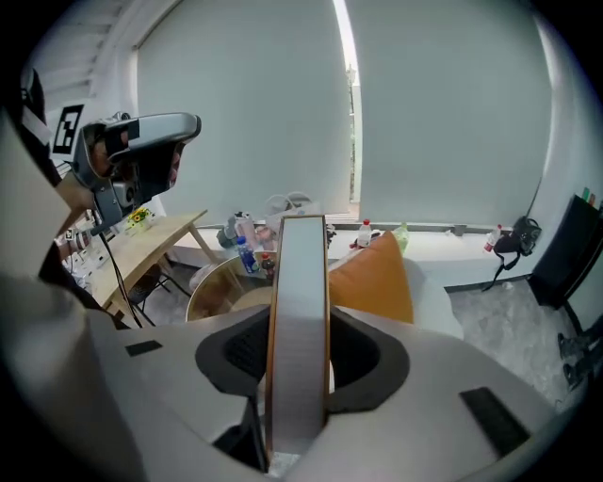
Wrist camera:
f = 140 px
From where this photo was taken, how far away is the spot at pixel [358, 269]? In centimetres, please. Leave out the unit.
39.4
For this image, determine the depth of the cushion at [373, 280]. In centimetres, please. Leave out the unit.
37.3
Estimate the distance that separates the spot at pixel [358, 269] and the book at [299, 311]. In centimetres, please. Leave out the unit.
34.8
Estimate how far from the lens the spot at pixel [297, 340] is. In centimetres, please. Leave out the unit.
8.1
How long would a straight line from the spot at pixel [312, 364] to the spot at pixel [297, 340] be? In centimetres, please. Leave out the unit.
1.9
For this image, determine the depth of the spot at pixel [303, 201]. In centimetres, please. Leave out the unit.
89.9
What's the camera depth reading for the spot at pixel [312, 364]? In centimetres, please. Leave out the unit.
7.3
Could you check which is nearer to the camera, the spot at pixel [240, 225] or the book at [299, 311]?
book at [299, 311]
